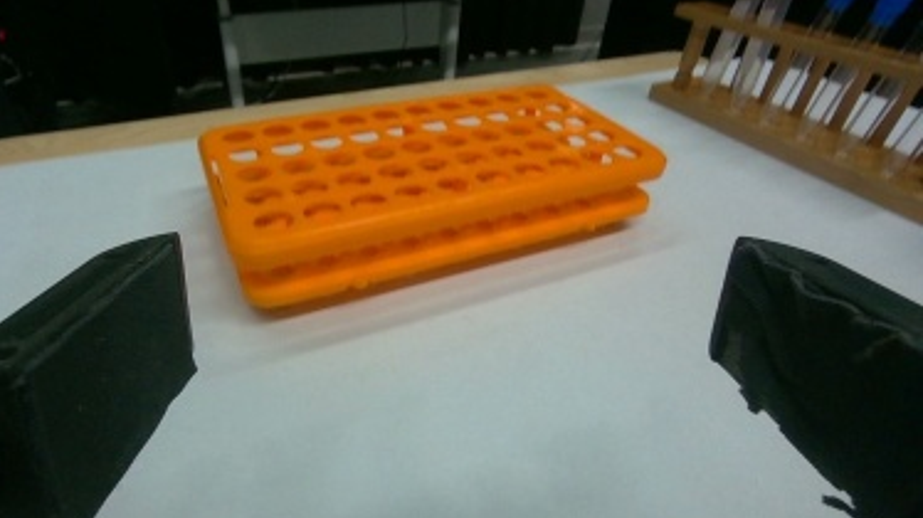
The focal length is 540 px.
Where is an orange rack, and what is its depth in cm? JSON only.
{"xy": [368, 196], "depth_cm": 25.9}
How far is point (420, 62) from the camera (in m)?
2.36
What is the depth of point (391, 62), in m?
2.31
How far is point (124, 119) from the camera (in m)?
1.72
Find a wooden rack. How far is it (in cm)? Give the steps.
Location: (852, 168)
Edge pixels: (784, 159), (824, 37)
Apparent size = √((824 - 784)² + (159 - 37)²) = 128 px
Actual size ≈ 8.7 cm
Depth = focal length · actual size / apparent size = 540 · 8.7 / 128 = 36.7 cm
